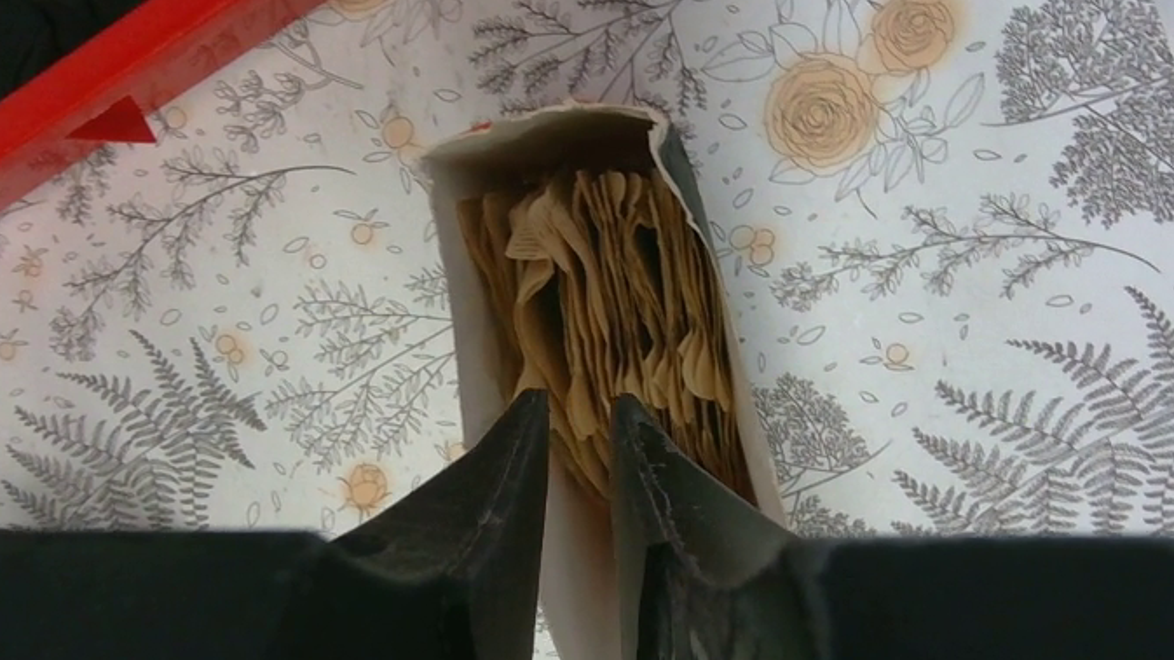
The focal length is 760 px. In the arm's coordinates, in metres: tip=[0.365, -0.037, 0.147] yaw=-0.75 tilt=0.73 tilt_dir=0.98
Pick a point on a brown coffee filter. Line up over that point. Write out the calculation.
Brown coffee filter: at (587, 250)
Spot straight below the gripper: (589, 386)
Gap right in the picture ≈ -0.001 m
Gap up in the picture ≈ 0.029 m
Picture right, in the arm's axes = (cos(yaw), sin(yaw)) = (cos(-0.75), sin(-0.75)) = (0.732, -0.682)
Picture up, in the arm's axes = (-sin(yaw), cos(yaw)) = (0.682, 0.732)
Move = gap right × picture right + gap up × picture up = -0.001 × (0.732, -0.682) + 0.029 × (0.682, 0.732) = (0.019, 0.022) m
New position = tip + move = (0.365, -0.037) + (0.019, 0.022) = (0.384, -0.015) m
Distance to move = √(0.019² + 0.022²) = 0.029 m
Lined up before the move (within 0.02 m)? 0.029 ≥ 0.02, so no
